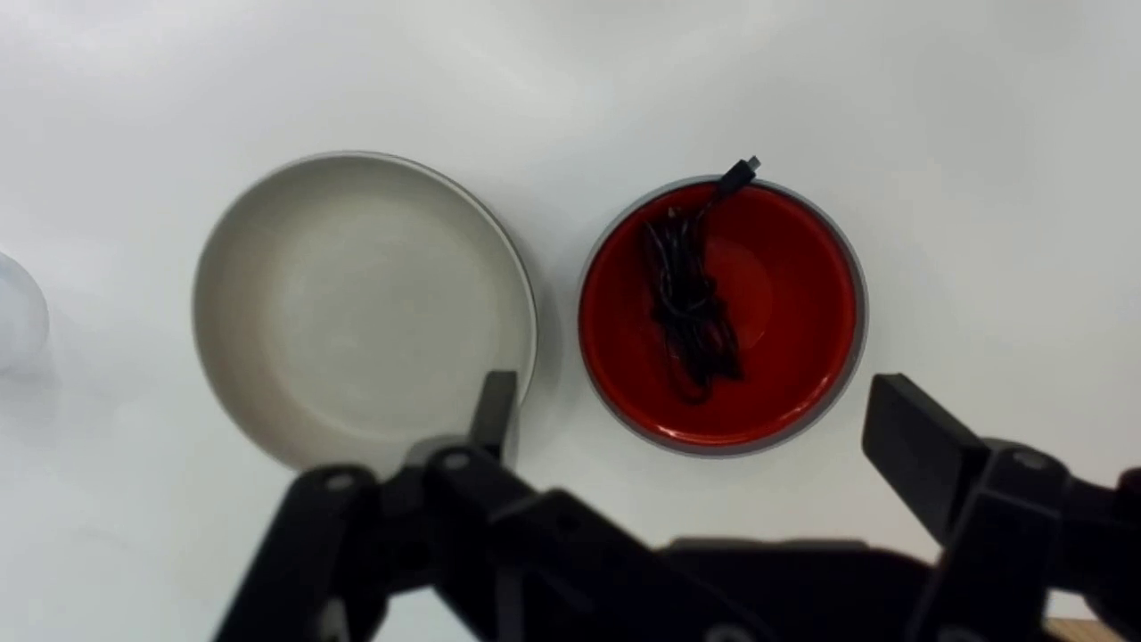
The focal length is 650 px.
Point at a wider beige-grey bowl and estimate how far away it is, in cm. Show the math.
Location: (366, 301)
Endpoints: (281, 167), (427, 437)
Apparent size = √((427 - 281)² + (437 - 167)²) = 307 px
Physical size ≈ 20.2 cm
Distance = focal length × physical size / apparent size = 650 × 20.2 / 307 = 42.8 cm
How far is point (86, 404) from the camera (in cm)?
48.8
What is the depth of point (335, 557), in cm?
9.1
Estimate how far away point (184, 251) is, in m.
0.459
